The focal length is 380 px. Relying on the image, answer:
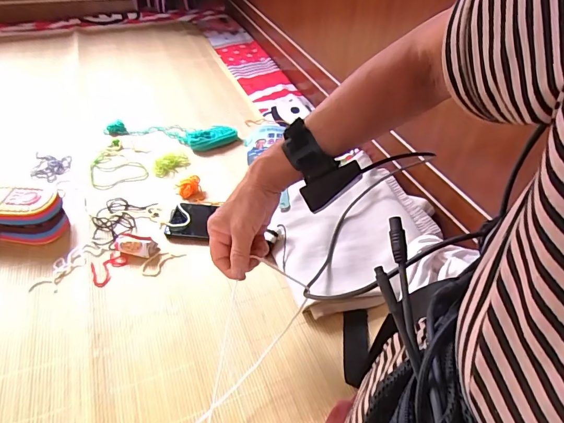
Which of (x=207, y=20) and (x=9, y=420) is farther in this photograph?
(x=207, y=20)

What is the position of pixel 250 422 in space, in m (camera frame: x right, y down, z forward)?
(-0.035, 0.235, 0.426)

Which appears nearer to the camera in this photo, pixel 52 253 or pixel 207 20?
pixel 52 253

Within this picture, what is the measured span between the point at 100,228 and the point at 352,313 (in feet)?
1.390

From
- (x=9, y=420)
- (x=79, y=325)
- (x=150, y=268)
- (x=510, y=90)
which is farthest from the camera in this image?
(x=150, y=268)

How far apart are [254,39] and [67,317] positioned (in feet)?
3.527

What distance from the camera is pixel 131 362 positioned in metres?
0.471

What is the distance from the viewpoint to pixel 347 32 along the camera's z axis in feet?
4.183

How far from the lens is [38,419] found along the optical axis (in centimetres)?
42.2

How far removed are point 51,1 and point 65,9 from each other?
4.3cm

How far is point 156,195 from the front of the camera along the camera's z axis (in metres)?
0.700

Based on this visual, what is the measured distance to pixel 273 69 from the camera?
1.134 meters

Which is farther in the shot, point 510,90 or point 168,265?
point 168,265

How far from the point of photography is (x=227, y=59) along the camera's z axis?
46.53 inches

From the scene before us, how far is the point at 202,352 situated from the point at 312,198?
9.38 inches

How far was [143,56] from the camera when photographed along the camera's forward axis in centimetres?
121.4

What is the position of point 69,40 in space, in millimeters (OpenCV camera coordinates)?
(-701, -565, 1265)

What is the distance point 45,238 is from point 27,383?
232mm

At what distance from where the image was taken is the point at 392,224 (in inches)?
10.90

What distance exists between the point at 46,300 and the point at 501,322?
22.02 inches

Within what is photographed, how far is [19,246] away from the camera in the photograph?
0.597 m

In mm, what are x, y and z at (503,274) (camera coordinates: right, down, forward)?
(110, 31, 191)

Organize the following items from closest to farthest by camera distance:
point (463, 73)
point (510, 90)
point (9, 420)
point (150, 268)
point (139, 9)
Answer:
1. point (510, 90)
2. point (463, 73)
3. point (9, 420)
4. point (150, 268)
5. point (139, 9)
